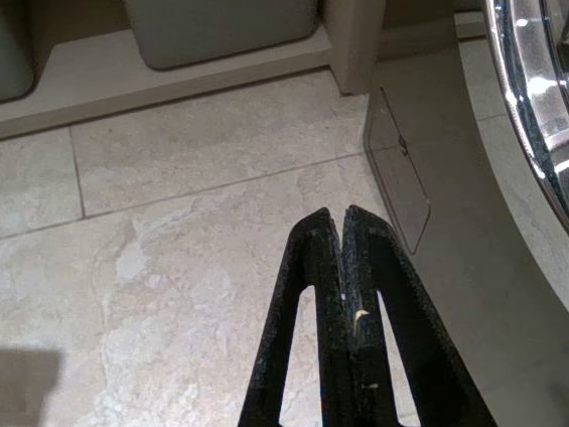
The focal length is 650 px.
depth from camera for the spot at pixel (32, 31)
The depth is 858 millimeters.
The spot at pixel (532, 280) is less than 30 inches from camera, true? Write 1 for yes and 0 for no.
1
